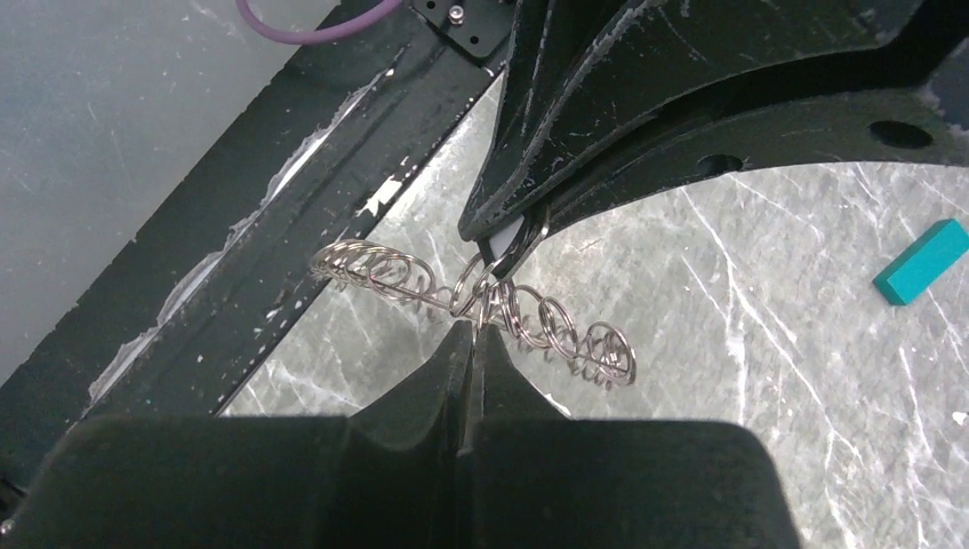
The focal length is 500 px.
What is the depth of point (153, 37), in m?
0.343
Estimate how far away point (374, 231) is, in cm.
34.9
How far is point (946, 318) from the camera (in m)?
0.380
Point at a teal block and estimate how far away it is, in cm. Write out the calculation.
Location: (920, 278)
Edges: (909, 247), (937, 277)
Size in the image = sqrt((937 - 909)^2 + (277 - 247)^2) = 41 px
Actual size ≈ 2.9 cm
Distance = focal length * actual size / size in the image = 500 * 2.9 / 41 = 35.4 cm
